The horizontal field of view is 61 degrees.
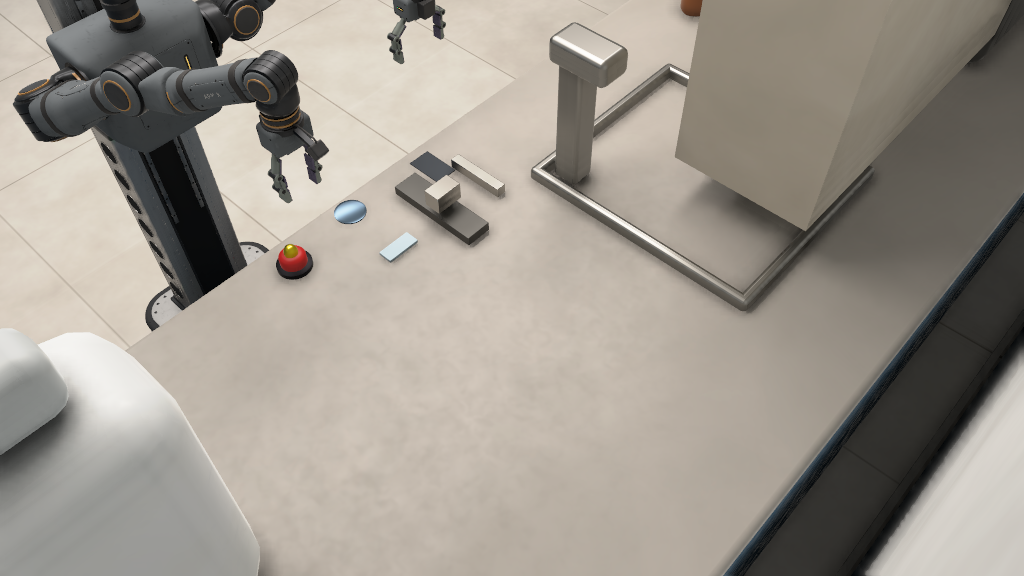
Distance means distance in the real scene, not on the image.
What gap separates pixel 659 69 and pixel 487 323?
0.835 metres

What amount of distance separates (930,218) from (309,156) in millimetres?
1250

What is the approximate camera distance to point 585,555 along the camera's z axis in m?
1.371

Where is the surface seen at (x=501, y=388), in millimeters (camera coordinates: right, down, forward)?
(-19, 179, 1564)

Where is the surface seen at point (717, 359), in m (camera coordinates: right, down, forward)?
(0.374, 0.130, 1.597)

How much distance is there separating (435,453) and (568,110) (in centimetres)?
72.0

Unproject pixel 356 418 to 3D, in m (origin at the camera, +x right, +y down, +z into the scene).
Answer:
(-0.271, 0.227, 1.529)

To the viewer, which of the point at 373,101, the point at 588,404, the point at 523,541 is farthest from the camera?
the point at 373,101

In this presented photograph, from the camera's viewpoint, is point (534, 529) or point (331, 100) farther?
point (331, 100)

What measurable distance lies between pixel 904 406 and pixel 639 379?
140.2 centimetres

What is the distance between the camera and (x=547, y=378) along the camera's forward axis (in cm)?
157.6

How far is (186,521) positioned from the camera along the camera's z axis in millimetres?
1056

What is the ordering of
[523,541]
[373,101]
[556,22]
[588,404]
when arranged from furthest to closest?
[556,22]
[373,101]
[588,404]
[523,541]

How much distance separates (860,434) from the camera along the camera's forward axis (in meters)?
2.544

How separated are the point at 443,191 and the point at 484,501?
25.31 inches

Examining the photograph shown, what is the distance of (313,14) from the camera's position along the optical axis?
12.720 ft

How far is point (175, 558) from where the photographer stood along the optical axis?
107.8 centimetres

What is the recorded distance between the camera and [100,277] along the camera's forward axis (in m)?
2.946

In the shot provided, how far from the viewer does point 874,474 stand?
8.085ft

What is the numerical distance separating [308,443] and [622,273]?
67.6 centimetres

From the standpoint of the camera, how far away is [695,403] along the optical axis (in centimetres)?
154.0

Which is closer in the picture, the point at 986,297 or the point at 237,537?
the point at 237,537

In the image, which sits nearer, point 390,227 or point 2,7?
point 390,227
